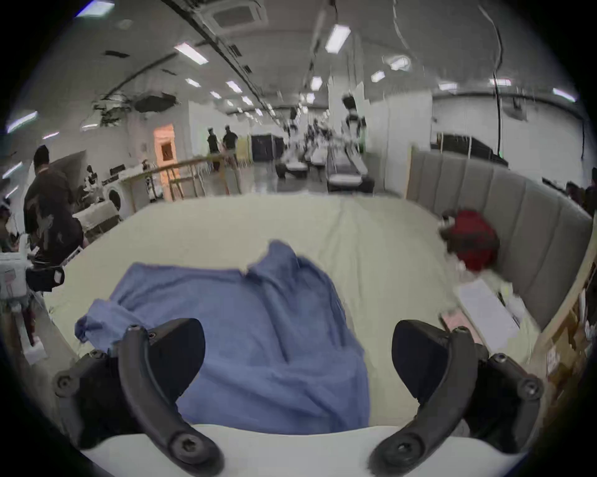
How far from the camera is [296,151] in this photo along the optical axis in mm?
3556

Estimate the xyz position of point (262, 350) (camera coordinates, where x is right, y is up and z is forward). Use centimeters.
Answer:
(-6.1, -18.8, 25.5)

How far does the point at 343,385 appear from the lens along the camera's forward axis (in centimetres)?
19.1

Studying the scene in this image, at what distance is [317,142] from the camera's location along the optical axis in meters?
4.302

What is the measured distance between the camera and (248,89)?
18.445ft

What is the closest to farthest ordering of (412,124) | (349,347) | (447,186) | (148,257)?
(349,347) → (148,257) → (447,186) → (412,124)

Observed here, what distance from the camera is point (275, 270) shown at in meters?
0.383

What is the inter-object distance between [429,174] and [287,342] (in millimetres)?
1035

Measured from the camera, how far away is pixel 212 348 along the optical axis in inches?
9.70

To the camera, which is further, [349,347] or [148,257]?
[148,257]

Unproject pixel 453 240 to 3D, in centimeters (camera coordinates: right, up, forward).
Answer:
(56.8, -0.5, 48.2)

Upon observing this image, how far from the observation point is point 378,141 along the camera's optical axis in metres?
2.841

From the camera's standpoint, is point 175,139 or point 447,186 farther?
point 175,139

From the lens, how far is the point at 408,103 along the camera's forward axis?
1.826m

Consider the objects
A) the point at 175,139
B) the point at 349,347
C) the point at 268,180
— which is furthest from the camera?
the point at 175,139

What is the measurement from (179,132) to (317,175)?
5651 millimetres

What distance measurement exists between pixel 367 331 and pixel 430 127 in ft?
8.920

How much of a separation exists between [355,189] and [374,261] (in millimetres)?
2062

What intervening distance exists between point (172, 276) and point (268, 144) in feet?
26.471

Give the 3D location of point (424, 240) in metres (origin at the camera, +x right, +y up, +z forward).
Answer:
(0.481, -0.007, 0.564)

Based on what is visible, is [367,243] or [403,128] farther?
[403,128]

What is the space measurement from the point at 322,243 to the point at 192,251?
1.422 ft

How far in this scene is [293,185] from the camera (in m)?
3.294
